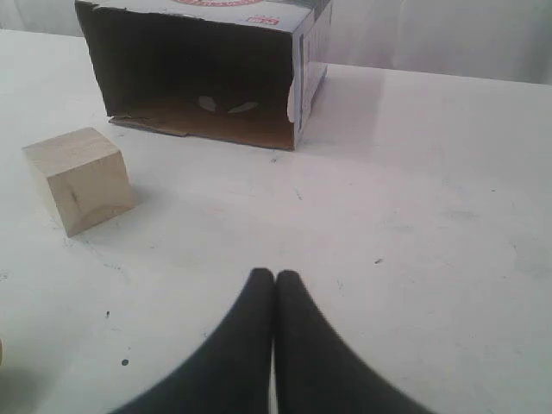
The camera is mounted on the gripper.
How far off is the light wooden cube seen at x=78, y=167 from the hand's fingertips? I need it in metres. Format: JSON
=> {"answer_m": 0.275}
